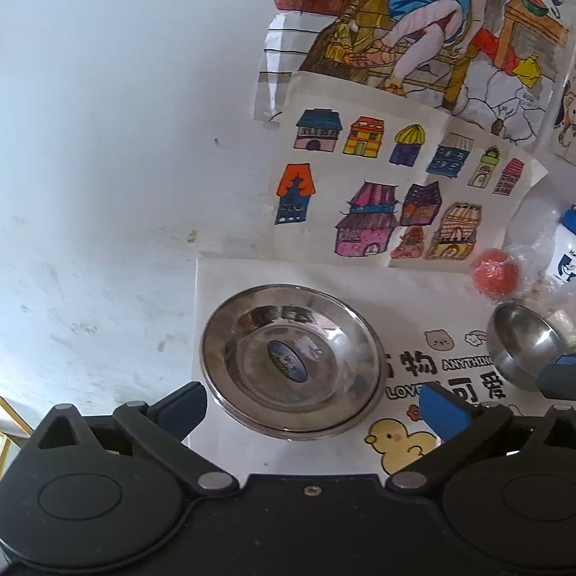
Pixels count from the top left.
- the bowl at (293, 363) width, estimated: 16.0 cm
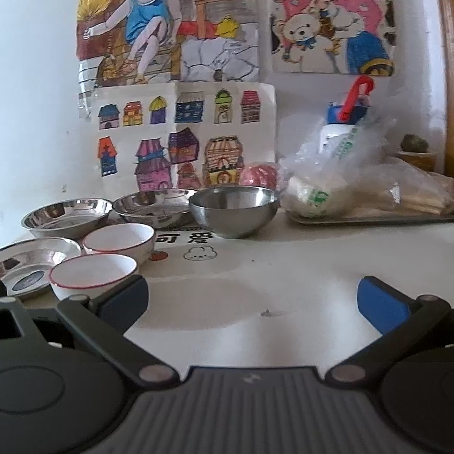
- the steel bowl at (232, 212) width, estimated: 11.4 cm
